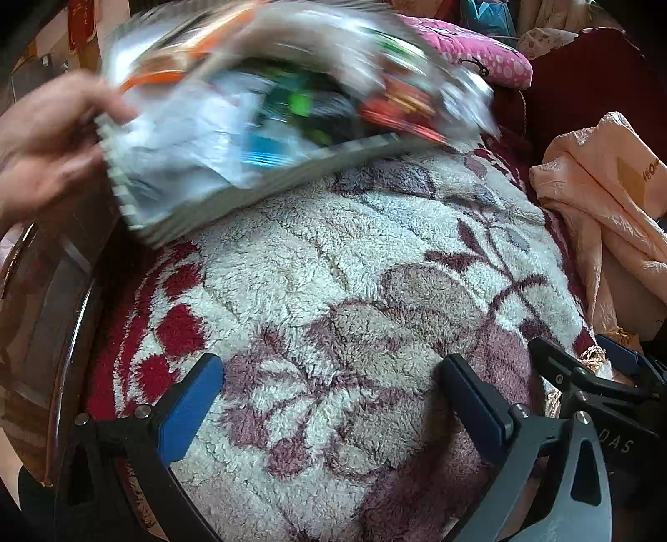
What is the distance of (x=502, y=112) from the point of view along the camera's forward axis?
0.30 m

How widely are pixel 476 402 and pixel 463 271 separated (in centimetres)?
8.3

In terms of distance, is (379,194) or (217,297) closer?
(217,297)

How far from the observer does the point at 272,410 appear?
0.09 meters

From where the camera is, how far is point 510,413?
6.0 centimetres

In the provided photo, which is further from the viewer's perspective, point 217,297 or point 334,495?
point 217,297

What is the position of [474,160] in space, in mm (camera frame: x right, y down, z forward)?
(165, -140, 240)

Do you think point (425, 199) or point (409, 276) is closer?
point (409, 276)

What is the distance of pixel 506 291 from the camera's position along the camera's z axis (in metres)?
0.13

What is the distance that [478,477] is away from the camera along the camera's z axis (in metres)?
0.07

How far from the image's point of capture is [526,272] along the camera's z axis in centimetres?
13.6

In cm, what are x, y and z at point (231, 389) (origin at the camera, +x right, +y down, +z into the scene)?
(-4.4, 4.8, 9.9)

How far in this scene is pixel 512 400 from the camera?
0.304 ft

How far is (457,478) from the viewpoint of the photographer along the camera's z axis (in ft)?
0.24

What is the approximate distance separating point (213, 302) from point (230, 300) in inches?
0.40

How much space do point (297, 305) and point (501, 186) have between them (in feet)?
0.78

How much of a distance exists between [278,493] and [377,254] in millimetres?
127
